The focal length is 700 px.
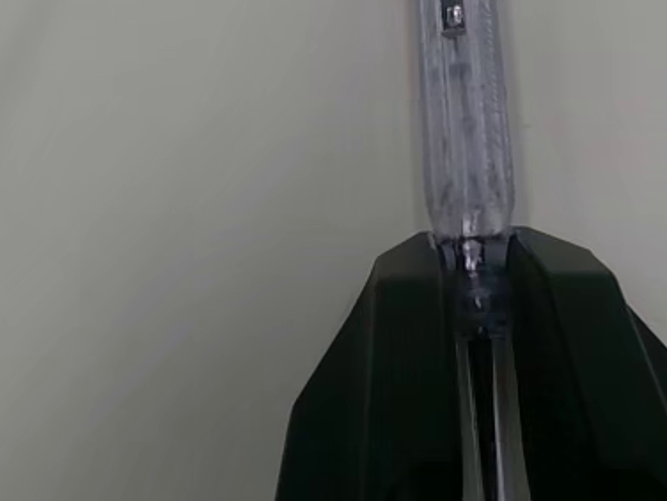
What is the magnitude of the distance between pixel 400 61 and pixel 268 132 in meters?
0.024

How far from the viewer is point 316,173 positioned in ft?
0.355

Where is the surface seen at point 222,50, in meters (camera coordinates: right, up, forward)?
(-0.018, 0.033, 0.116)

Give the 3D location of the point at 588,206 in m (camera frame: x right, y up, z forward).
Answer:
(0.038, 0.006, 0.100)

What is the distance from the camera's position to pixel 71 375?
0.352 feet

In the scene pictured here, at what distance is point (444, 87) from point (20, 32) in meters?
0.076

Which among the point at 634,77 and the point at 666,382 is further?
the point at 634,77

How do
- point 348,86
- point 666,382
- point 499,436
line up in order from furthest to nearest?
point 348,86 > point 499,436 > point 666,382

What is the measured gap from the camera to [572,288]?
0.235ft

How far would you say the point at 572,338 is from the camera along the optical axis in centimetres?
6.6

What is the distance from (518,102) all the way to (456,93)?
15mm

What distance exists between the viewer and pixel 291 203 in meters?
0.108

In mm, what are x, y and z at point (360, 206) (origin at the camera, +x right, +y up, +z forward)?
(4, 7, 106)

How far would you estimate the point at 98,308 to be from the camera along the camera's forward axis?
0.109 metres

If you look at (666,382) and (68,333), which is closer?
(666,382)

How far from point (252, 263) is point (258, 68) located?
0.033m

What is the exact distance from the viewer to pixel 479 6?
9.9 centimetres

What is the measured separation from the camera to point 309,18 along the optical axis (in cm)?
11.5

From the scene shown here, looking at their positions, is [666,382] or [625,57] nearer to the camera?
[666,382]

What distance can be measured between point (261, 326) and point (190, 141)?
0.106 feet

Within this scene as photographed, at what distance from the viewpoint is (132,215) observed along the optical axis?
0.112 meters

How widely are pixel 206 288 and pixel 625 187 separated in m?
0.065

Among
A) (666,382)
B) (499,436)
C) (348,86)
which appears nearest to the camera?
(666,382)
